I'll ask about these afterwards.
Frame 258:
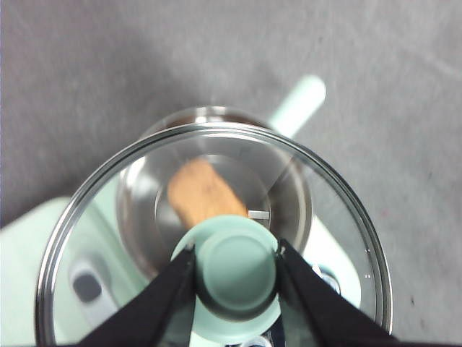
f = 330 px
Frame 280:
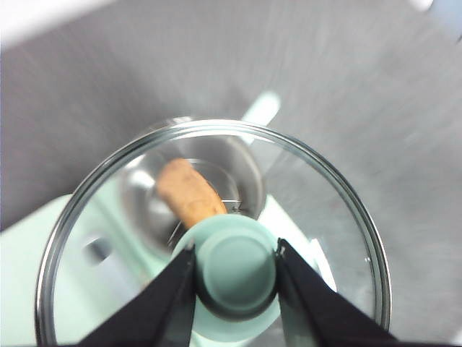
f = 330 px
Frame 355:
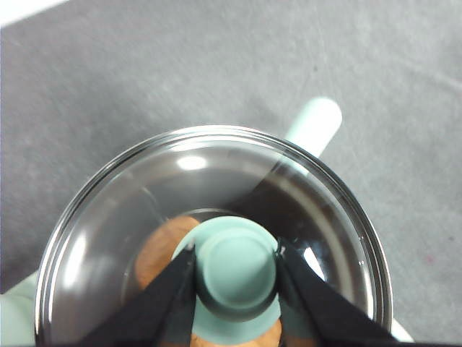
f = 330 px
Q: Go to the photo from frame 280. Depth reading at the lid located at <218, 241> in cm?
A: Approximately 10.8 cm
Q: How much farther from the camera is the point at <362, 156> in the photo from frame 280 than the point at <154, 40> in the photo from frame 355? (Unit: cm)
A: 12.8 cm
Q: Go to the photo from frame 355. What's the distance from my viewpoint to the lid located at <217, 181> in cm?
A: Approximately 17.9 cm
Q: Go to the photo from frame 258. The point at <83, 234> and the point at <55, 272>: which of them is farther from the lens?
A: The point at <83, 234>
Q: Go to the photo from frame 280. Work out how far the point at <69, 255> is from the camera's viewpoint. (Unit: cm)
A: Approximately 34.8 cm
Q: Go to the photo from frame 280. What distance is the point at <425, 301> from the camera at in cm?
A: Approximately 47.4 cm
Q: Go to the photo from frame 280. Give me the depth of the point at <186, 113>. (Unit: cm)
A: Approximately 53.2 cm
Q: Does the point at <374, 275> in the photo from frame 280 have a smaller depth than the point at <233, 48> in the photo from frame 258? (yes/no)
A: Yes
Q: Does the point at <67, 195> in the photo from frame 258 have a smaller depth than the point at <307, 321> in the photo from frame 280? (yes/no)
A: No
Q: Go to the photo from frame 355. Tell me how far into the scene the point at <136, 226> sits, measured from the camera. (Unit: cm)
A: Approximately 17.1 cm
